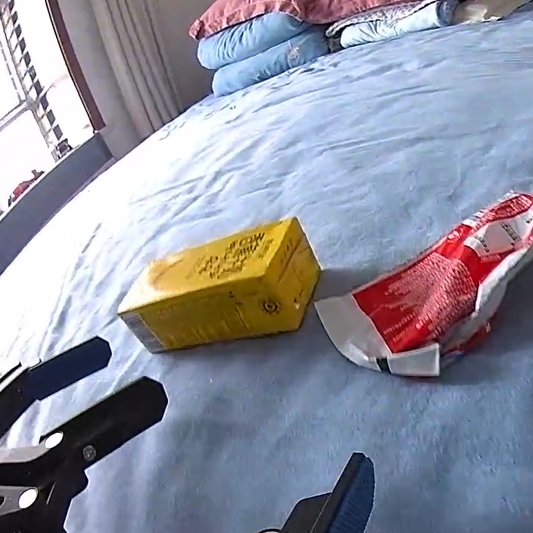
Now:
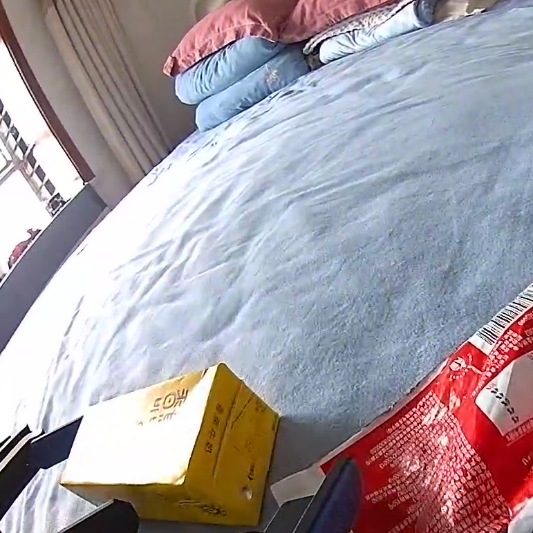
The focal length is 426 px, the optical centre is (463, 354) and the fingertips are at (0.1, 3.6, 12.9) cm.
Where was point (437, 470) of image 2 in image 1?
[435, 286]
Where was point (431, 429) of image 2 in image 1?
[432, 269]
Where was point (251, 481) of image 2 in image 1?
[299, 298]
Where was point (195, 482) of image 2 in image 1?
[269, 277]
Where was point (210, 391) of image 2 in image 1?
[286, 229]
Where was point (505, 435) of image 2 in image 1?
[480, 256]
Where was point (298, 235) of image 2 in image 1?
[333, 171]
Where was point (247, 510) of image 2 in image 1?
[294, 314]
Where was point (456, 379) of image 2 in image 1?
[451, 242]
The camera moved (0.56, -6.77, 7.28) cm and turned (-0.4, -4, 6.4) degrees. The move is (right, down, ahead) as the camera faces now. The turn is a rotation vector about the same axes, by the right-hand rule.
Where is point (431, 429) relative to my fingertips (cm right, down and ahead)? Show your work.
Match in image 1: (432, 269)
Lens distortion: small
With the camera's turn undone = (432, 269) rotated by (0.4, 4, -6.4) degrees = (452, 269)
Shift in y = 269 - 429 = -160 px
Pixels from centre = 269 - 354 = -85 px
Depth = (focal length × move down - pixels from centre × move ahead) / shift = (426 × (-6.77) - (-85) × 7.28) / (-160) = (-2884.02 - (-618.8)) / (-160) = -2265.22 / (-160) = 14.2 cm
Right of the camera = (x - centre x) × depth / focal length = (431 - 463) × 14.2 / 426 = -1.1 cm
Down from the camera = (y - centre y) × depth / focal length = (429 - 354) × 14.2 / 426 = 2.5 cm
Offset = (right, down, depth) - fingertips = (-1.1, 2.5, 14.2) - (0.1, 3.6, 12.9) = (-1.2, -1.1, 1.3) cm
Between the fingers? maybe
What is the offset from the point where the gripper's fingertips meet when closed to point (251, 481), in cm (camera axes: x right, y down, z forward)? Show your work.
Match in image 1: (299, 298)
Lens distortion: too large to triangulate
Depth by eye ≈ 13.6 cm
Right of the camera ≈ -7.7 cm
Down from the camera ≈ 4.6 cm
Offset = (right, down, depth) - fingertips = (-7.7, 4.6, 13.6) - (0.1, 3.6, 12.9) = (-7.8, 1.0, 0.7) cm
Between the fingers? no
